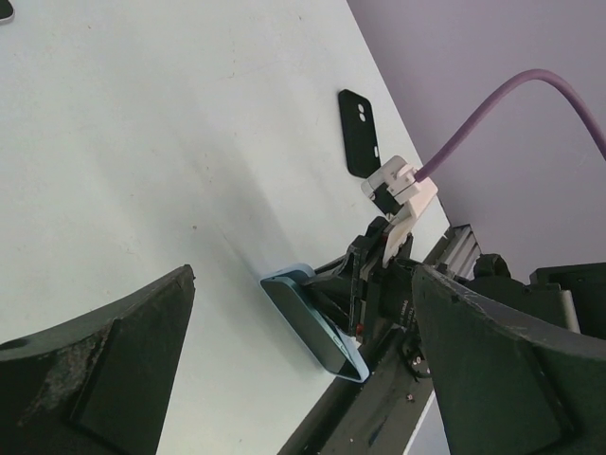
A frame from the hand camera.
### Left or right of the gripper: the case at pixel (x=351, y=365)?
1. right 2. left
1. right

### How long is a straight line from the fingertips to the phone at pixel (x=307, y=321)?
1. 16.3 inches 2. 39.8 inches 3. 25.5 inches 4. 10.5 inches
4. 10.5 inches

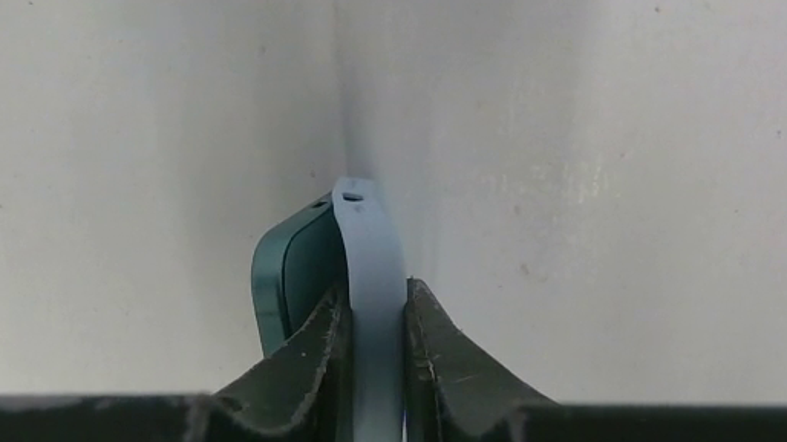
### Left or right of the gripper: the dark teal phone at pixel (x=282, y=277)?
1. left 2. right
1. left

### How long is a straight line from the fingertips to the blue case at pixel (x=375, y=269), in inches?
0.4 inches

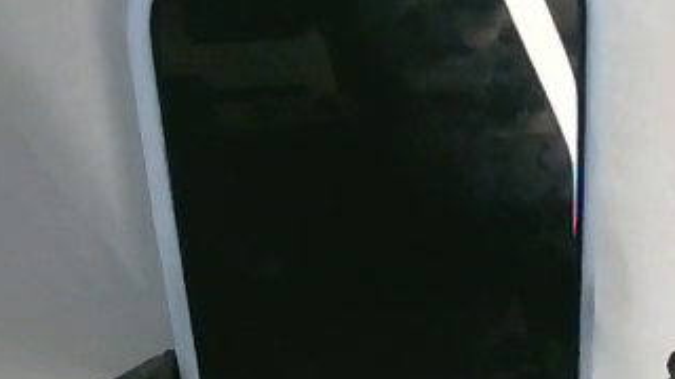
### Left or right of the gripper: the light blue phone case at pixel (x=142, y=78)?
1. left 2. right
1. left

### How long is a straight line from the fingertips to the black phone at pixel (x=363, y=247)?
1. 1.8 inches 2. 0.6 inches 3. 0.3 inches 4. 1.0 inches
4. 1.0 inches

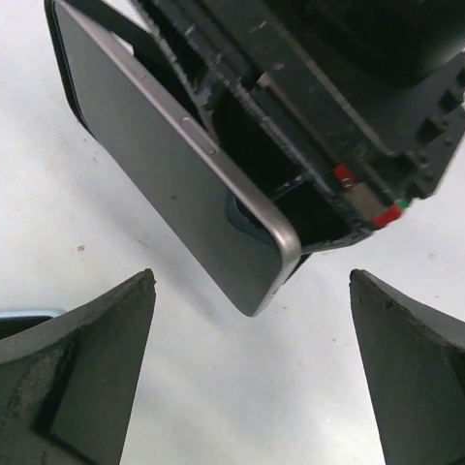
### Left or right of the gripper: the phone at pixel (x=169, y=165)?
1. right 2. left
2. left

